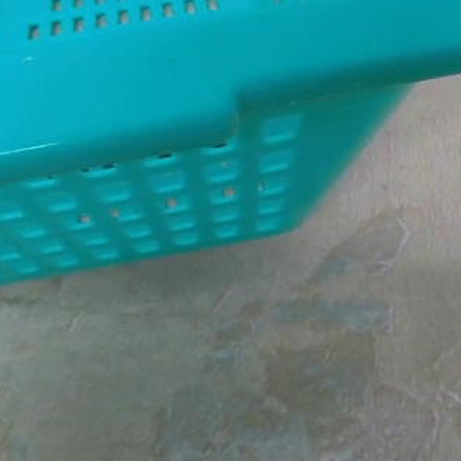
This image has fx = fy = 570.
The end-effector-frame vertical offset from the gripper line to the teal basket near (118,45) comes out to 6 cm up.
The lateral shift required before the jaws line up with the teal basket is 1 cm to the left.
